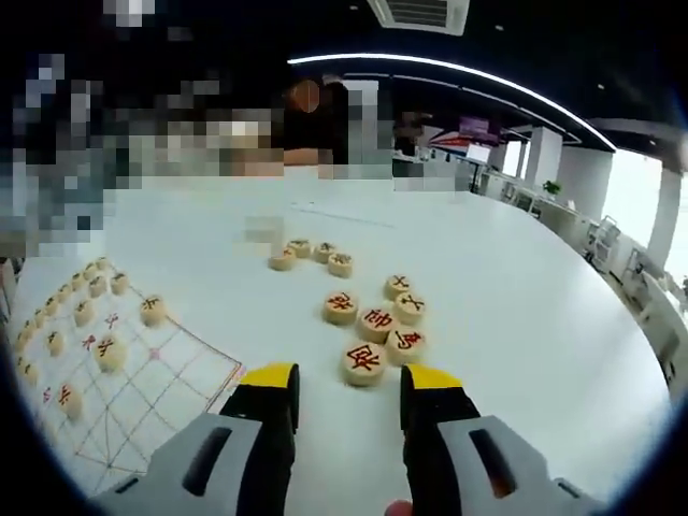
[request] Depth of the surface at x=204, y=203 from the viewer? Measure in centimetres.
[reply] about 38.9 centimetres
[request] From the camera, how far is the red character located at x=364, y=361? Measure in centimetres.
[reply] about 11.8 centimetres
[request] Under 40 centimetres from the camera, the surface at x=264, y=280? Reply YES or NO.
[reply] YES
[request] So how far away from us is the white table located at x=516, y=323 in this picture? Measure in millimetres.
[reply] about 162 millimetres
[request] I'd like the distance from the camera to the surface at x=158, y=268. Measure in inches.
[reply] about 7.4 inches
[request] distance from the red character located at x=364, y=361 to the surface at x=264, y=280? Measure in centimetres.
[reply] about 12.0 centimetres
